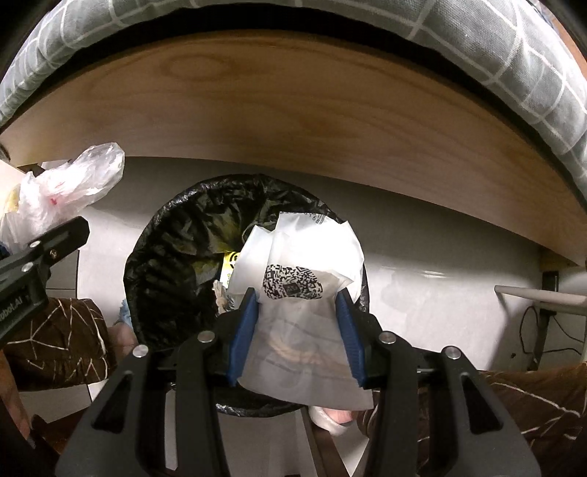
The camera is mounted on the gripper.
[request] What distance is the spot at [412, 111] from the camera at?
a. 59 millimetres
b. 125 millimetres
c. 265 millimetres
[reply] b. 125 millimetres
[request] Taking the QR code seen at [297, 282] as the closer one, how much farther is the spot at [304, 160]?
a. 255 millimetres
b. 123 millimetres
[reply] b. 123 millimetres
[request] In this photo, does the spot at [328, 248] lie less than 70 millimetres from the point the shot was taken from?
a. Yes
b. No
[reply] b. No
